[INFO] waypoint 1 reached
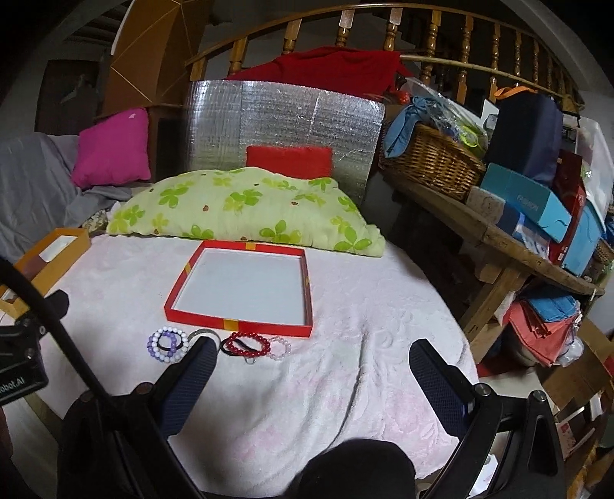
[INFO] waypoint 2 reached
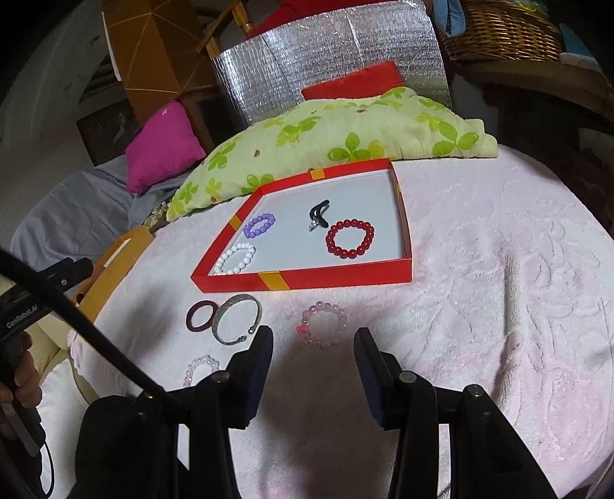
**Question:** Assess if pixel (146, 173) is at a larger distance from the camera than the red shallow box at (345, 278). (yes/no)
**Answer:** yes

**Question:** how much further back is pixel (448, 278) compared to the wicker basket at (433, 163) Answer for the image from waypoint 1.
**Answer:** 7.4 inches

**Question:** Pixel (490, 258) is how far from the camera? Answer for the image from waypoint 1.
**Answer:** 19.5 inches

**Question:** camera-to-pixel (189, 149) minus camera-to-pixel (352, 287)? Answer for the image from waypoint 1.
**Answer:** 17.4 inches

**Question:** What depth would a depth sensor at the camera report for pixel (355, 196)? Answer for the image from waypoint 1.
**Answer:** 45.1 inches

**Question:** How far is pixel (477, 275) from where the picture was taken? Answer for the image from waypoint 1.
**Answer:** 21.2 inches

